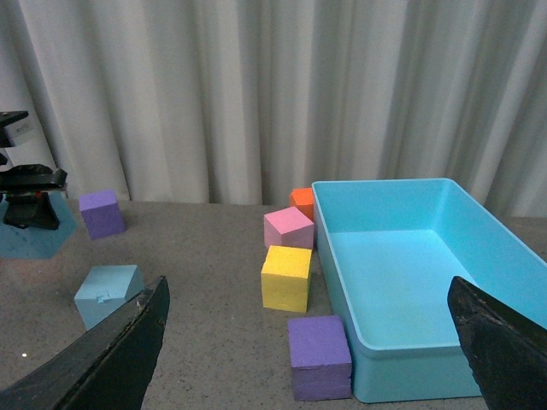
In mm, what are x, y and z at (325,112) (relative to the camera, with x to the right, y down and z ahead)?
(98, -185, 648)

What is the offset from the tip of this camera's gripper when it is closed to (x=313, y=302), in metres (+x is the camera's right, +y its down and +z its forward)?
(0.046, 0.105, 0.364)

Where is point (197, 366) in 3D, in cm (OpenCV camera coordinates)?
(-8.6, 17.8, 38.3)

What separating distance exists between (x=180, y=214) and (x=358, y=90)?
0.41m

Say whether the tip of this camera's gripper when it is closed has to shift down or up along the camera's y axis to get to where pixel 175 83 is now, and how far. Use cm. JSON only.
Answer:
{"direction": "up", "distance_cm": 24.0}

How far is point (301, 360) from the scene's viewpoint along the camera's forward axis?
0.32 meters

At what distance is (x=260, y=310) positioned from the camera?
455 mm

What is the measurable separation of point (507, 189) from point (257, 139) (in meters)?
0.51

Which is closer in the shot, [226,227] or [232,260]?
[232,260]

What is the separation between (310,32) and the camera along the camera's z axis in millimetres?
546

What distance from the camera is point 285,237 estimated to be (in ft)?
1.66

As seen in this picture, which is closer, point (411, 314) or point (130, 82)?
point (411, 314)

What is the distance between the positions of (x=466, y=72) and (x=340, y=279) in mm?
439

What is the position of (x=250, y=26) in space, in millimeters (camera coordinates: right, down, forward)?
(-38, -299, 552)

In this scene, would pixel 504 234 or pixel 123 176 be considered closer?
pixel 504 234

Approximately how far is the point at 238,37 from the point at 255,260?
1.180 ft

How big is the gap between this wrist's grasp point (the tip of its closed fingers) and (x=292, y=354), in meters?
0.26

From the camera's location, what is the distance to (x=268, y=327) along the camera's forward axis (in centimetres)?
43.0

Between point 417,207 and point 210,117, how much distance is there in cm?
41.3

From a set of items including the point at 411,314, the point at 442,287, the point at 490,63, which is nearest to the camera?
the point at 411,314

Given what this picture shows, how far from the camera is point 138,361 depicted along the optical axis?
0.08m

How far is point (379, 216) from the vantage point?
59.9 cm

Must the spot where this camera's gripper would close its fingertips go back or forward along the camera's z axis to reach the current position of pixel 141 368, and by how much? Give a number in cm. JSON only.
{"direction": "back", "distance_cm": 1.8}

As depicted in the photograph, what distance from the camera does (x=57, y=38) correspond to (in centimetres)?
54.2

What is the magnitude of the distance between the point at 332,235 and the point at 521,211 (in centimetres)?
40.4

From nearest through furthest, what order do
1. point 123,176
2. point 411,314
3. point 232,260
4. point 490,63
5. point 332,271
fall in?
point 332,271, point 411,314, point 232,260, point 490,63, point 123,176

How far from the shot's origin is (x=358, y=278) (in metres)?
0.50
